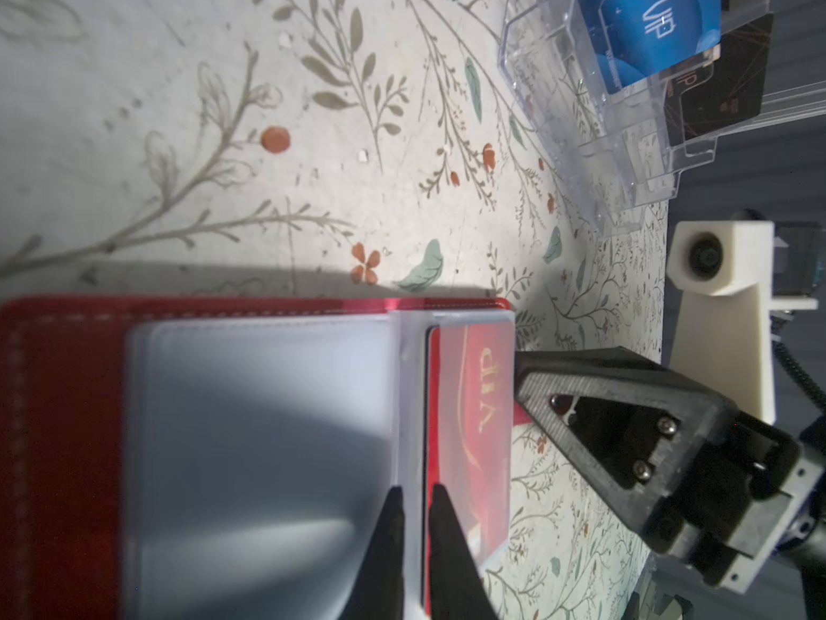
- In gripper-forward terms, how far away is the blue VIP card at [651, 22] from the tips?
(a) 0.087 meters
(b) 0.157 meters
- b
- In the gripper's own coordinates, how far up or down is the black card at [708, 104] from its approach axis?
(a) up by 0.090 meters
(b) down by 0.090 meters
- a
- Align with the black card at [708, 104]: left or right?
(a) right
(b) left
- a
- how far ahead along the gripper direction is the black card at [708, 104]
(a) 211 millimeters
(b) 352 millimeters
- a
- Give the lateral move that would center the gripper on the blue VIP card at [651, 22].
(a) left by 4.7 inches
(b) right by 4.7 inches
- b
